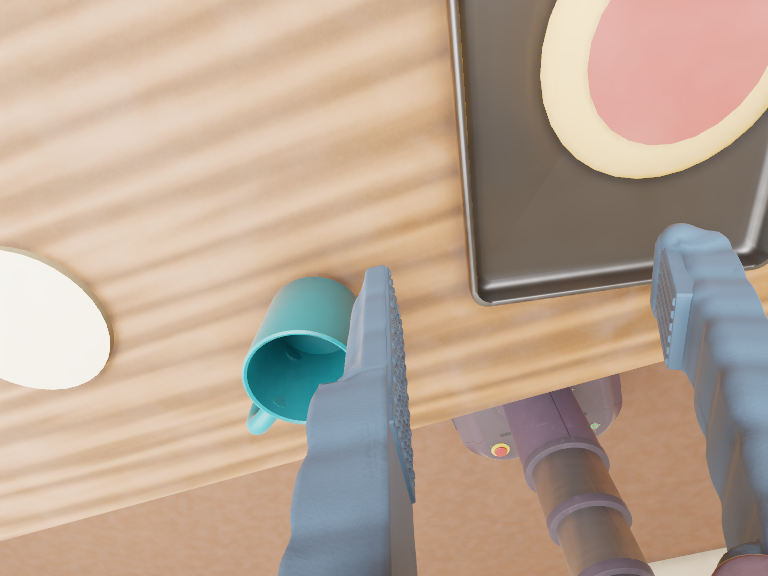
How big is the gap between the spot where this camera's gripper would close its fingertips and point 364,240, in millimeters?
61

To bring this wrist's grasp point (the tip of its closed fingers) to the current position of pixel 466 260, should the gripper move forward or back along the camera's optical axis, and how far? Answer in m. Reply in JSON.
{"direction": "forward", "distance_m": 0.048}

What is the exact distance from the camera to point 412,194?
241 mm

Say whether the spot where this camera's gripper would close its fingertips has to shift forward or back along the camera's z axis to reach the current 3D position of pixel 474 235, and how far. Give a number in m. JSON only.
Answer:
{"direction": "forward", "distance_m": 0.031}

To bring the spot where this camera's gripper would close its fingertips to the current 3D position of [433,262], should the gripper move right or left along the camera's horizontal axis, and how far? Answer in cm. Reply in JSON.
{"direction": "right", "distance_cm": 2.2}

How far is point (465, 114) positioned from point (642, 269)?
136 millimetres

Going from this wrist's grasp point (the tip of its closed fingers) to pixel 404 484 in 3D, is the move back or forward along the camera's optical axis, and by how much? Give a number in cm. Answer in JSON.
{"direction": "back", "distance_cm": 7.8}

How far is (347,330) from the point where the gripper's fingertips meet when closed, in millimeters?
38

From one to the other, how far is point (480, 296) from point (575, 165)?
0.082m

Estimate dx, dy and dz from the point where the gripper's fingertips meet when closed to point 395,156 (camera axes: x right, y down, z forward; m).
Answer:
(0.000, -0.071, 0.028)

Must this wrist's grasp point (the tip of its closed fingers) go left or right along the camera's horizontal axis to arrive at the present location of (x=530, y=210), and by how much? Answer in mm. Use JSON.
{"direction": "right", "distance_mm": 71}

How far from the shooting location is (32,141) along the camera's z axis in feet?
0.743

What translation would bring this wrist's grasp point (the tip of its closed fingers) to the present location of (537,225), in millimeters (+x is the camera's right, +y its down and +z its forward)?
(76, -38, 42)

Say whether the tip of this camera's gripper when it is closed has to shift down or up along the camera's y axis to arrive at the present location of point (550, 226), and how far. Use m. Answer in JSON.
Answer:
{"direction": "up", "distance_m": 0.038}

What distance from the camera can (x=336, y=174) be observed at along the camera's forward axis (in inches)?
9.28

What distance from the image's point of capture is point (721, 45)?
0.642 feet

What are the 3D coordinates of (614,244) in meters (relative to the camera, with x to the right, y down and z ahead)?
(0.126, -0.024, 0.252)

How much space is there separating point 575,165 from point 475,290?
0.264 feet

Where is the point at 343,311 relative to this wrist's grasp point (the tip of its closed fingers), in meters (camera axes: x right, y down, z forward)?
(-0.027, 0.008, 0.035)

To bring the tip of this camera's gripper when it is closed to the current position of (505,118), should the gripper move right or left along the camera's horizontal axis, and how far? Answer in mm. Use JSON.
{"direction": "right", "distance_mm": 52}
